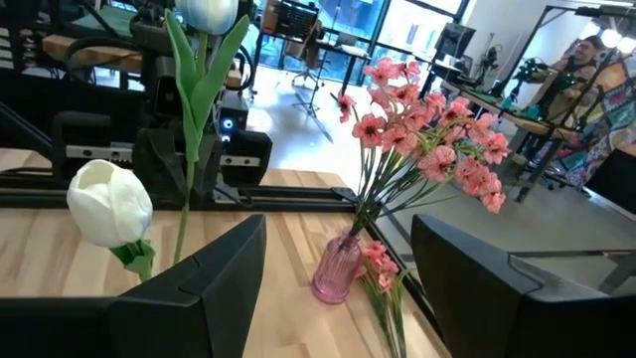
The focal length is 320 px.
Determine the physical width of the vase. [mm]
58 millimeters

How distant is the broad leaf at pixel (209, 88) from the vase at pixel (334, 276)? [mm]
377 millimeters

